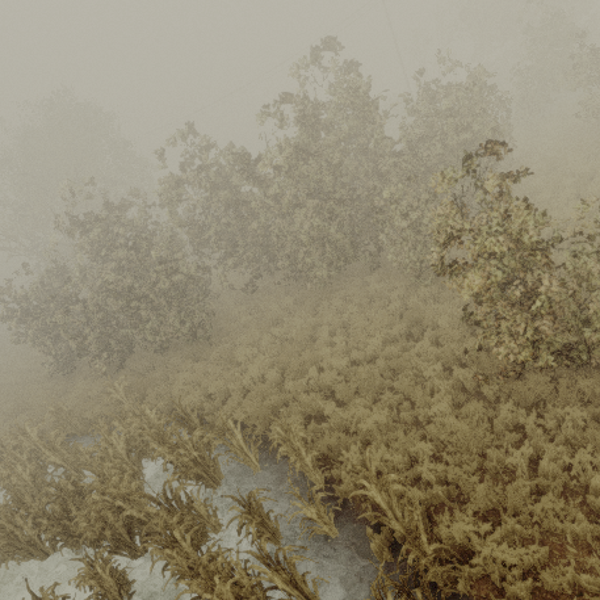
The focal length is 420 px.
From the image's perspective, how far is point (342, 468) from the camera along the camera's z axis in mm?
7955

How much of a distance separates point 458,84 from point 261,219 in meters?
9.12

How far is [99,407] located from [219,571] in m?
10.6

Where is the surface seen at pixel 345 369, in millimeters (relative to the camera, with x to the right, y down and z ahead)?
(1197, 1770, 10728)

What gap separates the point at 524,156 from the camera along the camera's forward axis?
18968mm

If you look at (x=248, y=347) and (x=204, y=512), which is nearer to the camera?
(x=204, y=512)

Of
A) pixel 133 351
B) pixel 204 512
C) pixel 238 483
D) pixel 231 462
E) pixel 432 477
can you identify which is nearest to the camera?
pixel 432 477

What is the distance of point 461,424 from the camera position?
7.00 m

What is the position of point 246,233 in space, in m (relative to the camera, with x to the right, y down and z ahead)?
(-2.24, -2.86, 17.93)

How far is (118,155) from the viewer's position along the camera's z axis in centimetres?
3232

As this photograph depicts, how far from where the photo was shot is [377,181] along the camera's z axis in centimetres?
1461

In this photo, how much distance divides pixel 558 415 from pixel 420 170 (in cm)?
946

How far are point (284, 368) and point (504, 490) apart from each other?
706cm

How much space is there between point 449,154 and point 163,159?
35.0ft

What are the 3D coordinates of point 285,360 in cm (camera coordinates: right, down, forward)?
(-39, 173, 1221)

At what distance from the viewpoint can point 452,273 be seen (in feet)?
20.9

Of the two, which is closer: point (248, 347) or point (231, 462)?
point (231, 462)

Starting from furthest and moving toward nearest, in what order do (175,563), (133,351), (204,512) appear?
(133,351), (204,512), (175,563)

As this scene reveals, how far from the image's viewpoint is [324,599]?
650 centimetres

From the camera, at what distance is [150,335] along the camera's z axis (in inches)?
607

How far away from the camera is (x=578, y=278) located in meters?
6.58

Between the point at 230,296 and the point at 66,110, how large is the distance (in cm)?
2238

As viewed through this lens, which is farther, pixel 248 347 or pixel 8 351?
pixel 8 351
